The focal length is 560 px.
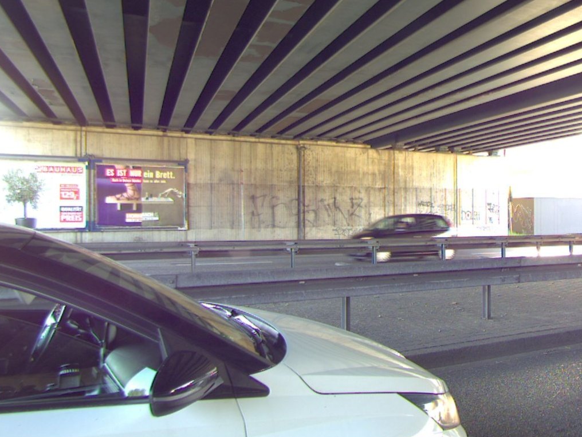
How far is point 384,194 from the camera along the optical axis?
97.2ft

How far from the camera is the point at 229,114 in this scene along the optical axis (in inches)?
914

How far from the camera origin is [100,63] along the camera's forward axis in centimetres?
1558

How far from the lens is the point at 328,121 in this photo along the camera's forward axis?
81.4ft

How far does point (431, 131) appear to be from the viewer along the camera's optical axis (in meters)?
28.9

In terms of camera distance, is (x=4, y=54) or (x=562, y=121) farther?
(x=562, y=121)

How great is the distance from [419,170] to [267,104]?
1257cm

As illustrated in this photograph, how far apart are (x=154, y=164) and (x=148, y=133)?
4.30ft

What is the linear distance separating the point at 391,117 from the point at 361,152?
552 cm

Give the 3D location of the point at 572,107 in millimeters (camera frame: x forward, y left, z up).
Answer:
(20207, -10689, 4059)

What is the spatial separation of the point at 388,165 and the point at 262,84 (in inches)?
546

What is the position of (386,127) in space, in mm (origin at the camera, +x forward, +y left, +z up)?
(26106, -4496, 4115)

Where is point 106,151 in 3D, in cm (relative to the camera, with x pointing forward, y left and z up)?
(2440, 750, 264)

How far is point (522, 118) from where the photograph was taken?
75.3 ft

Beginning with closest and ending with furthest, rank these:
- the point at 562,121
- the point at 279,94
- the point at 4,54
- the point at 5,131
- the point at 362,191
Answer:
the point at 4,54 < the point at 279,94 < the point at 5,131 < the point at 562,121 < the point at 362,191

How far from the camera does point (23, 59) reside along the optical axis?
1528 cm

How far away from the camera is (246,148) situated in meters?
26.7

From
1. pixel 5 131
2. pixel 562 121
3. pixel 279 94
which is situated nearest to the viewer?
pixel 279 94

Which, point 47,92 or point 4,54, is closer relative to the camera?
point 4,54

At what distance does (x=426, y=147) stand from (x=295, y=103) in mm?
12494

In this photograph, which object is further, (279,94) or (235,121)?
(235,121)

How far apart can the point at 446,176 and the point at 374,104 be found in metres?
11.1

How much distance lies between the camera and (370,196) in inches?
1155
